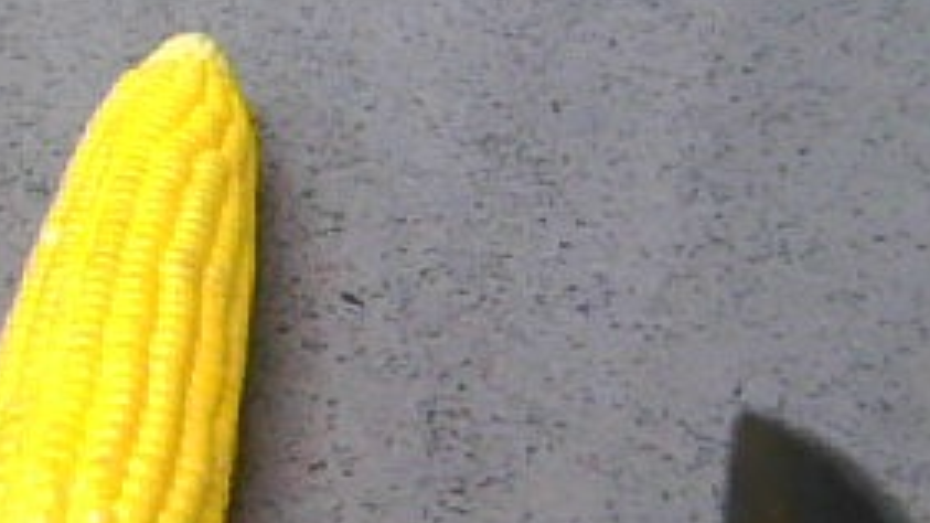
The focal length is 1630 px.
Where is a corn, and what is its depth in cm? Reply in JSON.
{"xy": [84, 514], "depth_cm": 27.8}
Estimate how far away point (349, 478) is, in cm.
34.2
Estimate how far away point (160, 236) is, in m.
0.332
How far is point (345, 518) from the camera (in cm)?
33.3
